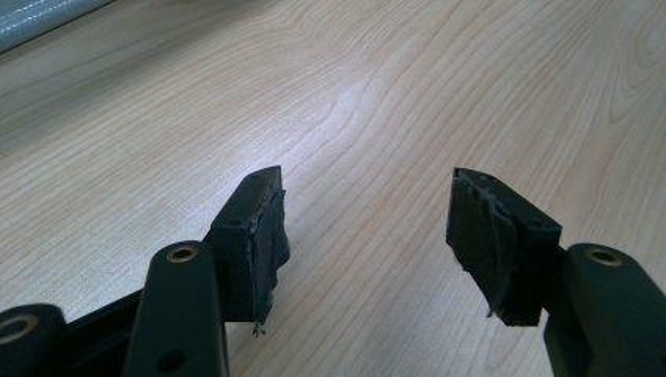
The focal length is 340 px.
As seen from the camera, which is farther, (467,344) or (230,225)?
(467,344)

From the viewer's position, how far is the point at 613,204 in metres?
0.19

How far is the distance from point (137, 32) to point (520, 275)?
181 millimetres

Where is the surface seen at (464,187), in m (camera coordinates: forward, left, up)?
(0.094, -0.037, 0.000)

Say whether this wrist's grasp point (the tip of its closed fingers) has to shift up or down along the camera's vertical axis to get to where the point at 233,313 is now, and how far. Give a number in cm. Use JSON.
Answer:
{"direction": "down", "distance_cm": 2.1}

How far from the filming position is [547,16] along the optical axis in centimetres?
24.8

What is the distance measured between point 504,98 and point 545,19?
96mm

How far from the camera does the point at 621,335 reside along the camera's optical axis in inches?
2.00

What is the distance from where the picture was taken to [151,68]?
0.501 ft

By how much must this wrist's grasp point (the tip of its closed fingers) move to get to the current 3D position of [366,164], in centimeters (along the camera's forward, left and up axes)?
(5.0, -0.6, 1.8)

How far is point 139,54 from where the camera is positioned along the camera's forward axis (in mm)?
154

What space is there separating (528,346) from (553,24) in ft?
0.74

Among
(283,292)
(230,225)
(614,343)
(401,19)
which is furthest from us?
(401,19)

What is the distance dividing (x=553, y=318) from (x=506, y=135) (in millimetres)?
144

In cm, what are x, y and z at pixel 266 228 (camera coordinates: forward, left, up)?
(8.3, 1.6, -1.0)

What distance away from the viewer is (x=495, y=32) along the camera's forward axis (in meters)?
0.23

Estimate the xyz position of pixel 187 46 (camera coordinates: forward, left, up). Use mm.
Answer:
(162, 69, 68)

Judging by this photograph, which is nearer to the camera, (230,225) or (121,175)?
(230,225)

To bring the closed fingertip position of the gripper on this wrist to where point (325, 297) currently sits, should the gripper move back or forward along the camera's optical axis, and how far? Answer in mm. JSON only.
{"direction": "forward", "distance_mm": 22}

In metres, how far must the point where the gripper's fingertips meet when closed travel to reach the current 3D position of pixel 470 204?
0.03

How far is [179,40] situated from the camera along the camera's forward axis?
0.16m

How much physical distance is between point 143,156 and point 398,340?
0.415ft

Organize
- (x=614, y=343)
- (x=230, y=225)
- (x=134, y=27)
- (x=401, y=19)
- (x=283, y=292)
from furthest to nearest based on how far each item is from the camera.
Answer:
1. (x=401, y=19)
2. (x=134, y=27)
3. (x=283, y=292)
4. (x=230, y=225)
5. (x=614, y=343)

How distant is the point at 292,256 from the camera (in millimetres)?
137

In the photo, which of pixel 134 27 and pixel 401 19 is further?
pixel 401 19

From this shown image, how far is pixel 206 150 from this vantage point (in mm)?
145
